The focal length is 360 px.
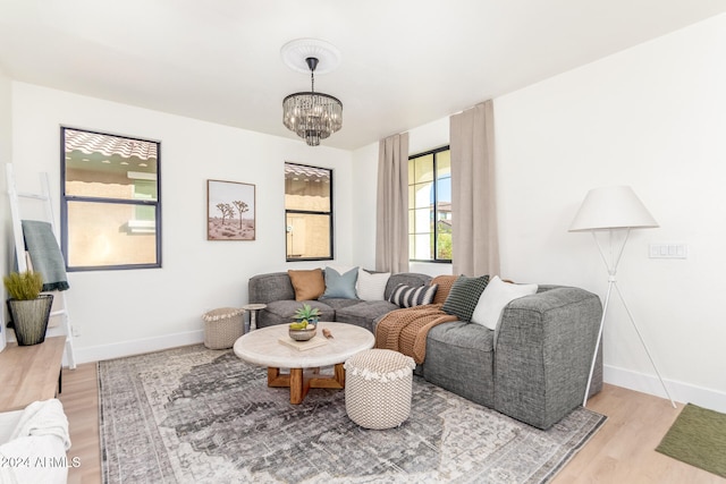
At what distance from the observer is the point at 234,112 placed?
3875mm

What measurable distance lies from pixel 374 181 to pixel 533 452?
3.82 meters

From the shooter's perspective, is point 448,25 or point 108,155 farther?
point 108,155

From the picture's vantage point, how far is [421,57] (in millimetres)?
2768

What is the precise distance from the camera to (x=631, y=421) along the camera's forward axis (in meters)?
2.25

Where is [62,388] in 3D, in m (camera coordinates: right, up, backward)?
(-2.39, -1.16, -2.83)

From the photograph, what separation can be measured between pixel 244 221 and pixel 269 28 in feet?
8.23

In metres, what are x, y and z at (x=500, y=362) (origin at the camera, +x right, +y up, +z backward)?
(0.89, -0.78, -2.31)

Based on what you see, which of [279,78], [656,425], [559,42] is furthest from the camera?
[279,78]

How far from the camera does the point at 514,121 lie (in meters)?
3.42

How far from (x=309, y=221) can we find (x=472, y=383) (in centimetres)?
334

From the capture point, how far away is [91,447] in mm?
2010

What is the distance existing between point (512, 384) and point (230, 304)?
10.9 ft

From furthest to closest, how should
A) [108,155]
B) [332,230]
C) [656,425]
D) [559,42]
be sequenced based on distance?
[332,230] > [108,155] > [559,42] > [656,425]

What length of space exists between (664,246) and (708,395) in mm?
1019

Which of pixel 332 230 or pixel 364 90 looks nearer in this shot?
pixel 364 90

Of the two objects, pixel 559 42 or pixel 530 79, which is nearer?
pixel 559 42

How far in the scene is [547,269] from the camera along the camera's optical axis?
3201 mm

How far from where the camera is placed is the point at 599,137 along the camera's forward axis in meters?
2.87

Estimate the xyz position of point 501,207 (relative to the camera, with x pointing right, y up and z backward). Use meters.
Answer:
(1.38, 0.34, -3.54)

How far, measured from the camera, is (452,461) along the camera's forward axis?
6.01 ft

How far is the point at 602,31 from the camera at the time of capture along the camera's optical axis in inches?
96.9

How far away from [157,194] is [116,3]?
2.13 metres
